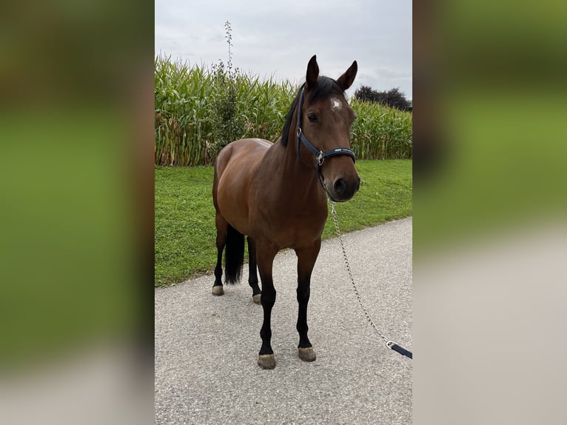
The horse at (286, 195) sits 2.99 m from the camera.
